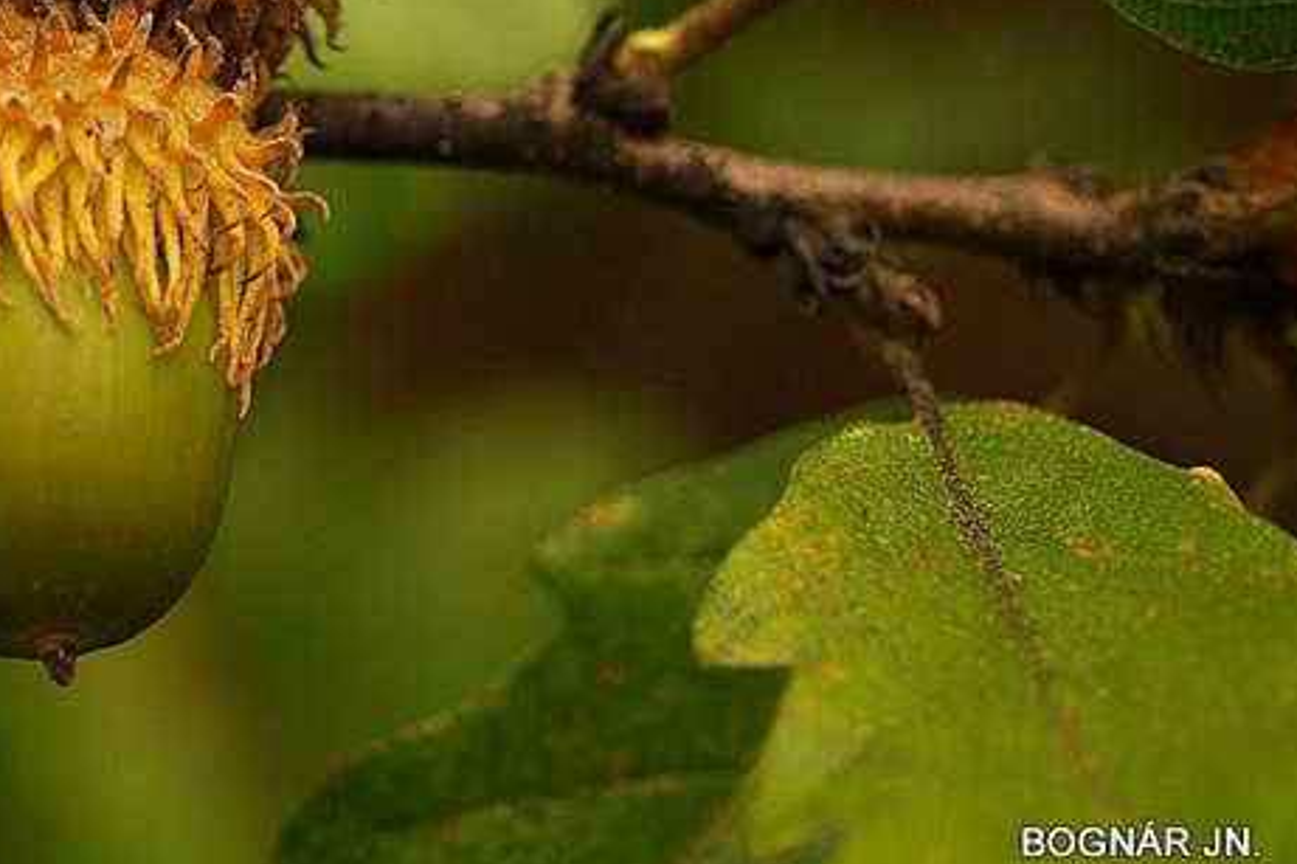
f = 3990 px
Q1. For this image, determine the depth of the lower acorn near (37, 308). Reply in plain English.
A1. The picture puts the lower acorn near (37, 308) at a depth of 17.1 centimeters.

